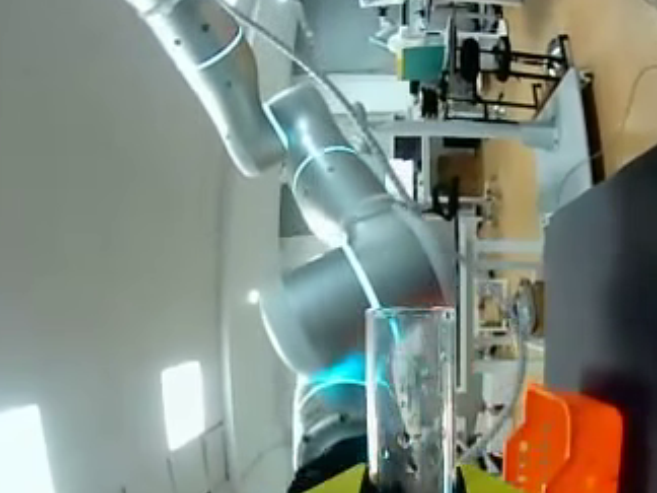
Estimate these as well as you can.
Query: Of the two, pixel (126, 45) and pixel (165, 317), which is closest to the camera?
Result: pixel (126, 45)
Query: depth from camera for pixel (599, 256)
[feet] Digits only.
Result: 1.3
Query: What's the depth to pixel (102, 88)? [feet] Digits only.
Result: 7.1
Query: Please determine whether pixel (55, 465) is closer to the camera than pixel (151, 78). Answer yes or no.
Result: Yes
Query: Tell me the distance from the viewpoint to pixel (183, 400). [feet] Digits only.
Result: 9.9
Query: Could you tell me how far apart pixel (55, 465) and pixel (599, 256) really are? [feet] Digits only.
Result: 7.5
